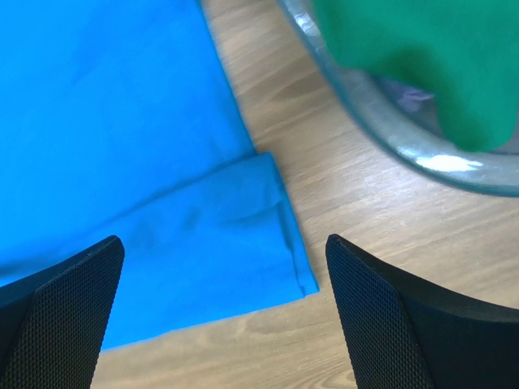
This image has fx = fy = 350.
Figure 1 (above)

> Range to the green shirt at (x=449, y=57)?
9.0cm
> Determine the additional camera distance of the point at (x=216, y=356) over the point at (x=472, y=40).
18.7cm
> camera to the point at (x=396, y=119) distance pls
12.8cm
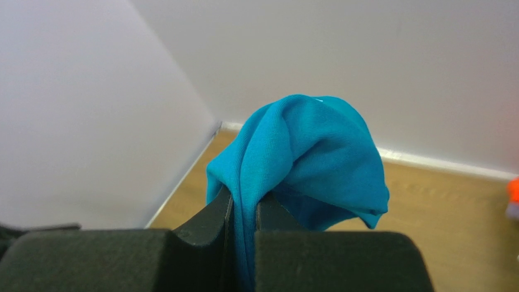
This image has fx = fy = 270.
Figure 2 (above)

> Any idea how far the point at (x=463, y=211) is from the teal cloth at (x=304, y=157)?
57.5cm
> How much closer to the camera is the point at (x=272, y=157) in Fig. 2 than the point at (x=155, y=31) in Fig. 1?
9.4cm
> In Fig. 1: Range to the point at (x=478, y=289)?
23.7cm
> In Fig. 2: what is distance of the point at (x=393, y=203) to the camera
59.7cm
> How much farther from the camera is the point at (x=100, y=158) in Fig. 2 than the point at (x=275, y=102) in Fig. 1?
52.1cm
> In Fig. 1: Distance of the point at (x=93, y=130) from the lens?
22.3cm
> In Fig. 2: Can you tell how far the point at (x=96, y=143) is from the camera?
71.7cm
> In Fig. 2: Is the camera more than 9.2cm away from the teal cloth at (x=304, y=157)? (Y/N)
Y
